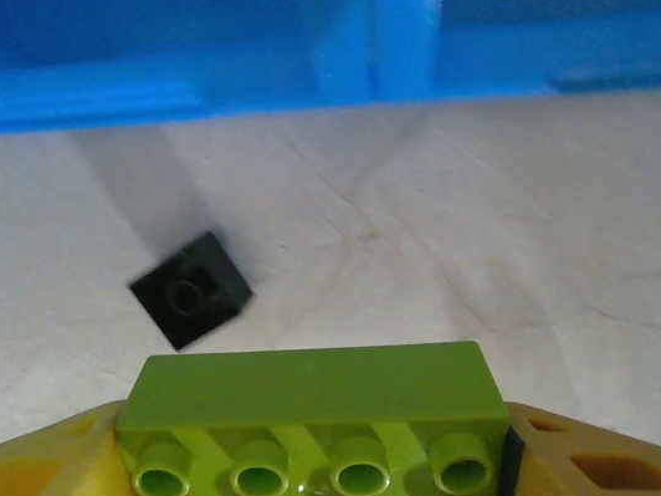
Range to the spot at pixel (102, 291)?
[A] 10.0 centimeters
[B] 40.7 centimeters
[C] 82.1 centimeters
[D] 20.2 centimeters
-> D
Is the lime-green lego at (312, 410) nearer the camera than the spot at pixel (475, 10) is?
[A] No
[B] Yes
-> B
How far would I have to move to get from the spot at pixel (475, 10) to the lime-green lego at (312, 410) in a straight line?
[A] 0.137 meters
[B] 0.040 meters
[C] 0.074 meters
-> A
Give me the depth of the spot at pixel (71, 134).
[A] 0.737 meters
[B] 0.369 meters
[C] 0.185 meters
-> C
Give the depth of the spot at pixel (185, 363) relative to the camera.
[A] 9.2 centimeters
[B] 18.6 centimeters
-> A
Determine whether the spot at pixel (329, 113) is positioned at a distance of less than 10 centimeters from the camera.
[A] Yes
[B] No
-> B
